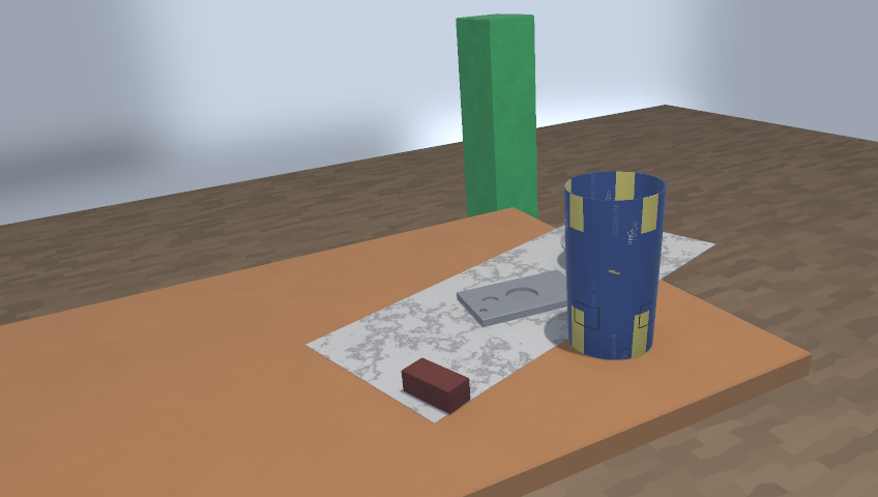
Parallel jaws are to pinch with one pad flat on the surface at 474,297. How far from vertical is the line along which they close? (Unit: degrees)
0
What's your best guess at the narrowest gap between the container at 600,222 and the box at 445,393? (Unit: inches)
5.7
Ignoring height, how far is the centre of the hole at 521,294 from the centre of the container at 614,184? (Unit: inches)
5.4
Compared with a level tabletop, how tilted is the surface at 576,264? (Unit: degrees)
88
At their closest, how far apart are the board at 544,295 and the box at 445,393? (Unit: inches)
4.9
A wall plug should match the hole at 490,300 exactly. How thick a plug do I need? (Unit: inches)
0.8
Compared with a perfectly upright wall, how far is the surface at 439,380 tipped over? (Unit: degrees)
89
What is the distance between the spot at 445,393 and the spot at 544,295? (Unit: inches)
10.0
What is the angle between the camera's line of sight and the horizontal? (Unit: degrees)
22
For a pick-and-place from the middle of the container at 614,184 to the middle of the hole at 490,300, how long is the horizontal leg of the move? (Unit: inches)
6.2
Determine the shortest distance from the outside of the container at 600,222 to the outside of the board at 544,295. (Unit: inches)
1.7
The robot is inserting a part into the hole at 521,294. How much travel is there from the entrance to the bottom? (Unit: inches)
0.2
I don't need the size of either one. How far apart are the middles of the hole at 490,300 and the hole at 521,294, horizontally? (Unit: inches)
1.7
